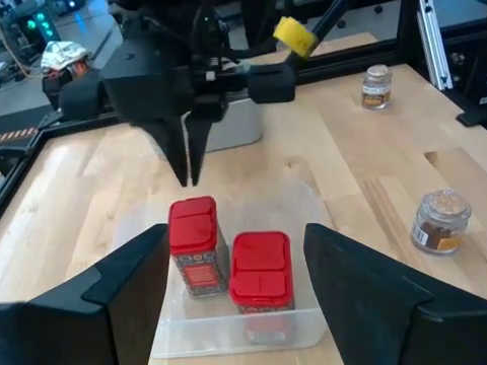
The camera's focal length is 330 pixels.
Which lies at a shorter distance from the camera: the red spice box at (261, 289) or the cork-topped spice jar at (443, 212)?
Answer: The red spice box is closest.
Guess how far the red paprika tin at (198, 244) is from the lens.
Answer: 28.1 cm, roughly.
What would a ruler say the cork-topped spice jar at (443, 212) is, lengthwise?
Answer: 6.3 cm or so.
If I drew a straight line from the red paprika tin at (198, 244) to the cork-topped spice jar at (443, 212), how long would it be?
Answer: Looks like 22.4 cm.
